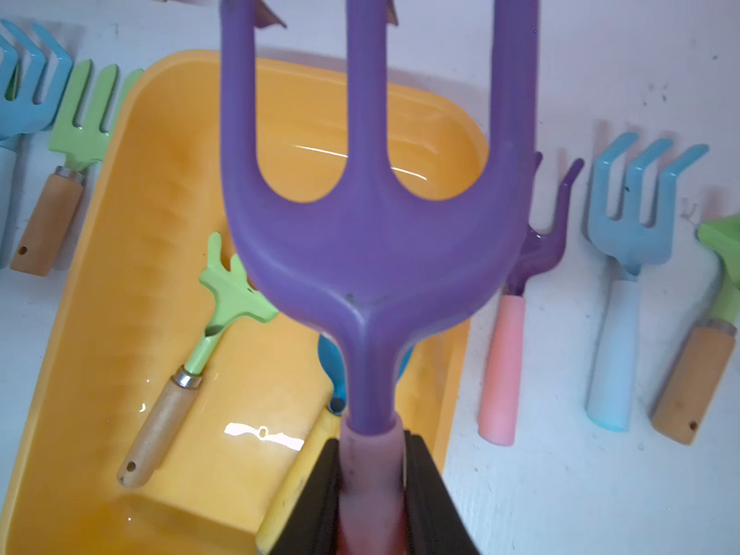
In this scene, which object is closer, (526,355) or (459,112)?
(459,112)

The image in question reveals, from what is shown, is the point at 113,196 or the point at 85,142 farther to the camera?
the point at 85,142

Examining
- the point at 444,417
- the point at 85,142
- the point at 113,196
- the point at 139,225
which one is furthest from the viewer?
the point at 85,142

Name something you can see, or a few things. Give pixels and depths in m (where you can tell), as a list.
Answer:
- purple hand rake (371, 240)
- light blue rake (631, 231): 0.242 m

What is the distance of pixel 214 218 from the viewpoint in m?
0.27

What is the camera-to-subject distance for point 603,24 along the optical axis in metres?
0.27

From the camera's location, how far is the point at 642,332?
0.792 feet

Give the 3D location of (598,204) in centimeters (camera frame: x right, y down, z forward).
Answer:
(18.6, -5.6, 24.7)

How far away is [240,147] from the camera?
0.08 meters

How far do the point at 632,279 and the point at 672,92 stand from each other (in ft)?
0.53

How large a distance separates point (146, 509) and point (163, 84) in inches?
11.88

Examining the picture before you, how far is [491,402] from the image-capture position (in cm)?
22.7

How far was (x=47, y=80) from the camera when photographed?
0.29 meters

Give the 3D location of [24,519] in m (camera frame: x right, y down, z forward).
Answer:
(-0.212, 0.139, 0.197)

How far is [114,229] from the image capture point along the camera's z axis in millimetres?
223

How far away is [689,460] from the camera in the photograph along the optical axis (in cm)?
23.1

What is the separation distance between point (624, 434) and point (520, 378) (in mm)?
94

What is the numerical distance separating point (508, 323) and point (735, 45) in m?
0.31
